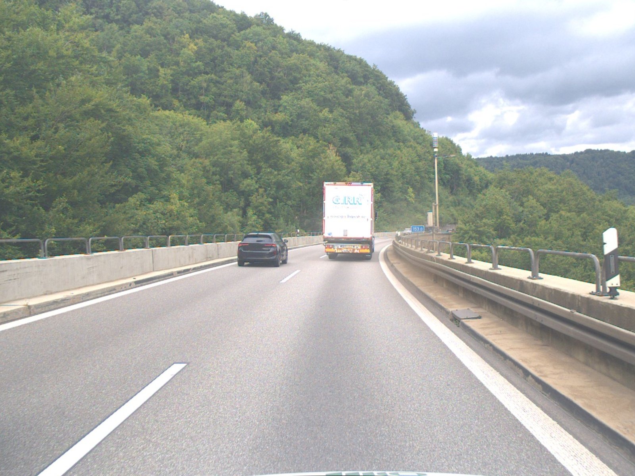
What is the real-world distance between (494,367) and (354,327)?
10.8 ft

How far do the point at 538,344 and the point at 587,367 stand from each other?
1441mm

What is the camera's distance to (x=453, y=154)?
66.2ft

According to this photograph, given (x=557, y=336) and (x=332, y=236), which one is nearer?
(x=557, y=336)

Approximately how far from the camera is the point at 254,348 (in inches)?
333

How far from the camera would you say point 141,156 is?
111 ft

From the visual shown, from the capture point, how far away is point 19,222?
1854cm

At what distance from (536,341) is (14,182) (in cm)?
1534

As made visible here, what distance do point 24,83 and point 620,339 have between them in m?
23.7

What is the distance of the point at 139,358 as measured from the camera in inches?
308

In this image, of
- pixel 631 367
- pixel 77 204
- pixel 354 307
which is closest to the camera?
pixel 631 367

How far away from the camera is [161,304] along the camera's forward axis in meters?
13.4

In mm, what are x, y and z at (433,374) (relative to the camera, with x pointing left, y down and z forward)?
(-1281, 1434, 7044)

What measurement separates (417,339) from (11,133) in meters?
15.3

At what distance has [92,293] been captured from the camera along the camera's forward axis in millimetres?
14470

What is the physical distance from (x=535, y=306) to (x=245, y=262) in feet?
62.5

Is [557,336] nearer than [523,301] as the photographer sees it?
Yes

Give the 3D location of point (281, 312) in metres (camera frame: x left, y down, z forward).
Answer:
(0.68, 1.34, 12.11)

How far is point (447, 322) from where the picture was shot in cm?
1097

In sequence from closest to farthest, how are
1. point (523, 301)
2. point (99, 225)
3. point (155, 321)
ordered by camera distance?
point (523, 301) < point (155, 321) < point (99, 225)

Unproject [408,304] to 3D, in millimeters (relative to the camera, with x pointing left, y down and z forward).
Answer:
(-1959, 1362, 13647)

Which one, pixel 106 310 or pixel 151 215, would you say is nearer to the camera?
pixel 106 310

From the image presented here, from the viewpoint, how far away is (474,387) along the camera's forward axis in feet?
21.0
